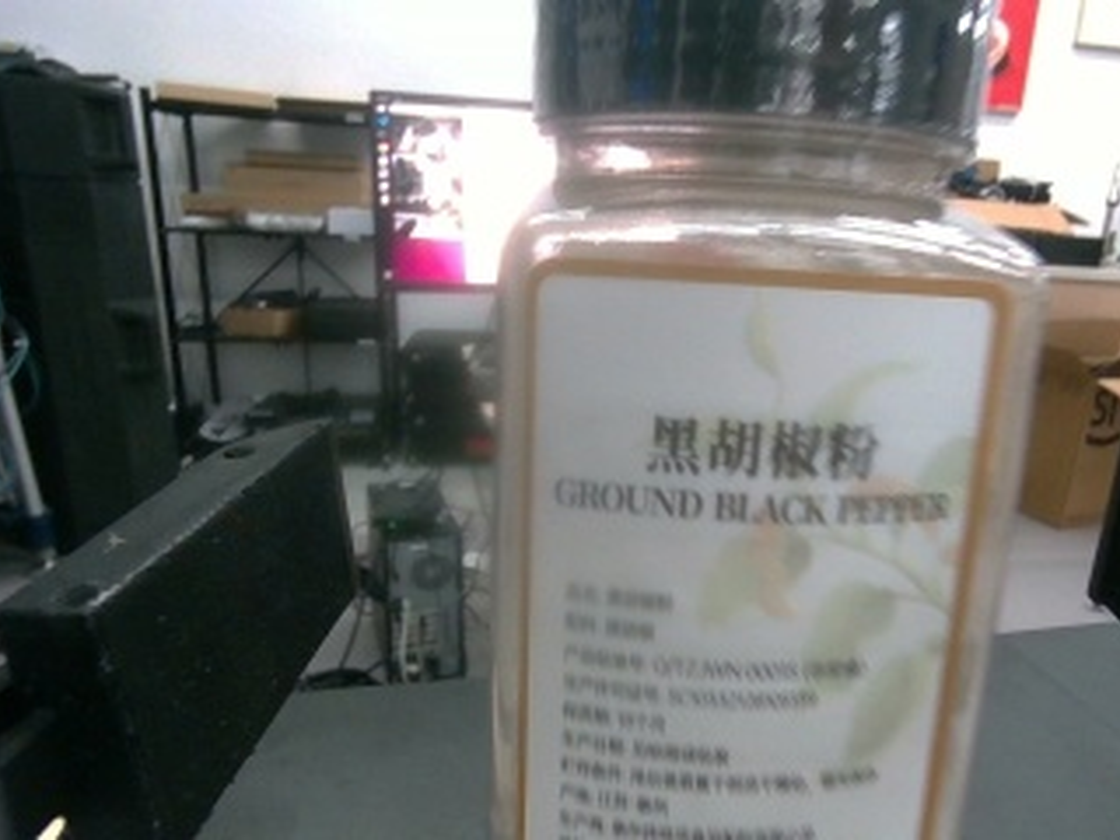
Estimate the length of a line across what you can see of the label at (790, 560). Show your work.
Actual size ≈ 5.6 cm
Endpoints: (525, 550), (969, 568)
Size in the image = √((969 − 525)² + (568 − 550)²) = 444 px
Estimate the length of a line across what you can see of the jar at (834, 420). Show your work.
Actual size ≈ 6.5 cm
Endpoints: (503, 416), (1025, 423)
Size in the image = √((1025 − 503)² + (423 − 416)²) = 522 px
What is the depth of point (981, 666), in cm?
10.3
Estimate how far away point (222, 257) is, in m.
2.744
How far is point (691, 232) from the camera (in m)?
0.086
